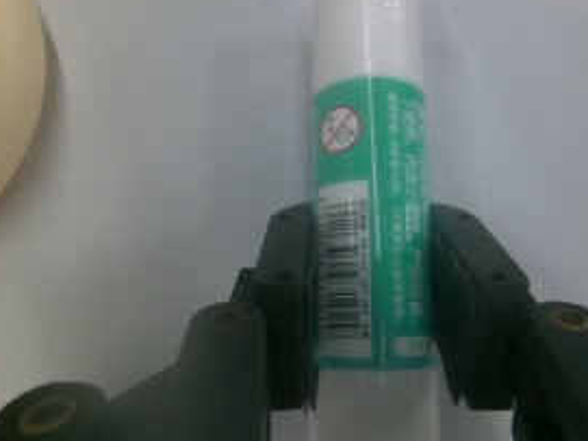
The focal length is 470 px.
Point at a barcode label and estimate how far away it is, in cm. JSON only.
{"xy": [346, 329], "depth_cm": 7.2}
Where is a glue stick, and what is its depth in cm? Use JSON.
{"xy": [376, 400], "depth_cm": 6.9}
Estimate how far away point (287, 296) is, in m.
0.065
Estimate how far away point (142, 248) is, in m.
0.113
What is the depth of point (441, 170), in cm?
11.8
